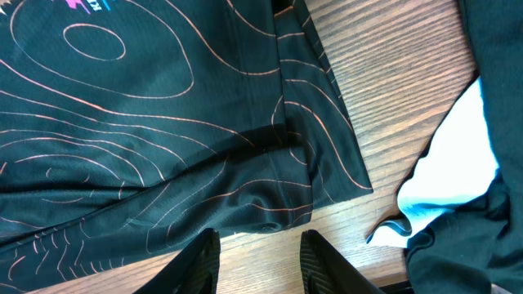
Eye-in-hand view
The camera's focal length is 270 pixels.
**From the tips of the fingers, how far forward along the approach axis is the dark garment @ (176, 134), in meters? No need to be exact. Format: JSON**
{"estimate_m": 0.07}

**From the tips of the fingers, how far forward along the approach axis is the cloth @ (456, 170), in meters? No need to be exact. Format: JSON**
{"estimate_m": 0.08}

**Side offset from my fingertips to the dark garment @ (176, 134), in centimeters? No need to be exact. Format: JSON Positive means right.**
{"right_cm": -5}

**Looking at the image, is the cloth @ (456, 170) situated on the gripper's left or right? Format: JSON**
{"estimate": "right"}

